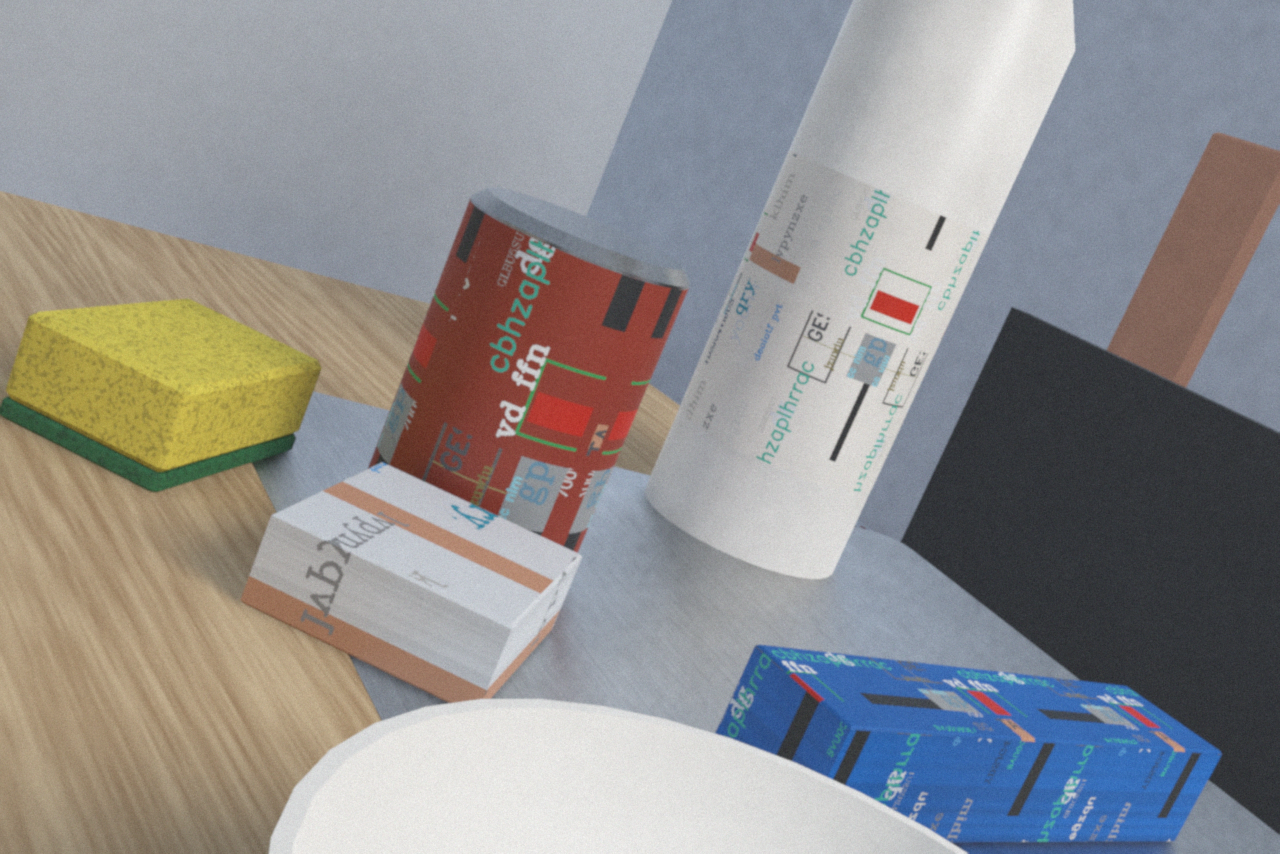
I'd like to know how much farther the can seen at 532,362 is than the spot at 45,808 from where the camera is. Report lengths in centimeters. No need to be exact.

17 centimeters

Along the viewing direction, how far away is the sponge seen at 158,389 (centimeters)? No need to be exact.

41 centimeters

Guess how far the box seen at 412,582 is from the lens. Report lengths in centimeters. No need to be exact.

36 centimeters

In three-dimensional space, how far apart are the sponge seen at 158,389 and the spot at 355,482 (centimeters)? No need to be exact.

6 centimeters

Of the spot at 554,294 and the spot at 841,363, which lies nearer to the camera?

the spot at 554,294

